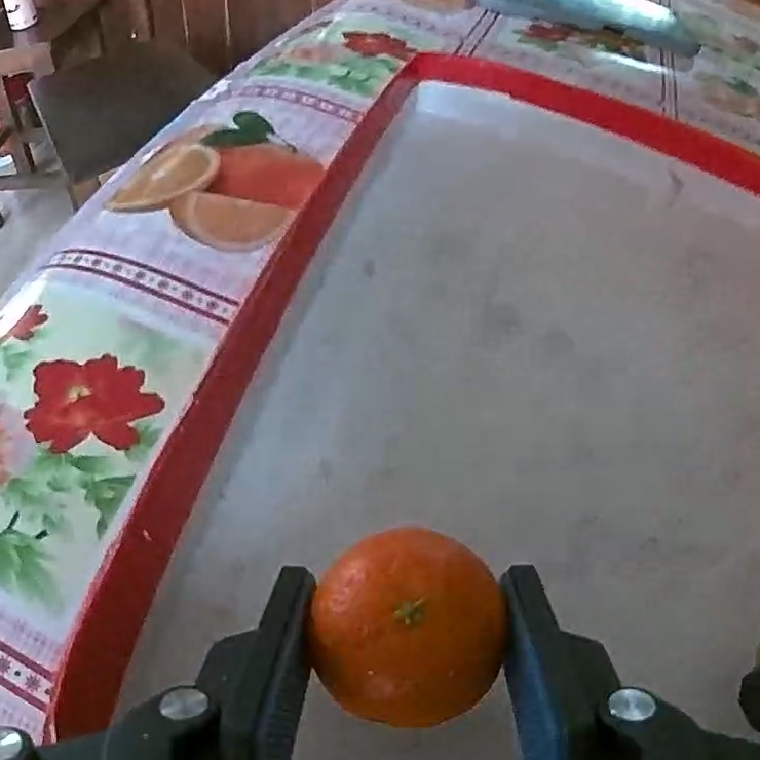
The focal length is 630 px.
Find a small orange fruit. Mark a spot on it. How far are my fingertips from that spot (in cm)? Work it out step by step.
Where the fingertips would meet: at (403, 585), depth: about 13.1 cm
Small orange fruit: at (410, 610), depth: about 9.7 cm
Ahead = object depth - fingertip depth = 9.7 - 13.1 = -3.4 cm
Right of the fingertips: about 0.1 cm
Down from the fingertips: about -0.5 cm
Total distance = sqrt(ahead^2 + right^2 + down^2) = sqrt((-3.4)^2 + 0.1^2 + (-0.5)^2) = 3.4 cm
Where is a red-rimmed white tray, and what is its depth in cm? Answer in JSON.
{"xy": [546, 323], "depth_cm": 20.0}
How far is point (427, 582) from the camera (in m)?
0.100
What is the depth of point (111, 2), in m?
1.041
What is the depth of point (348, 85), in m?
0.263
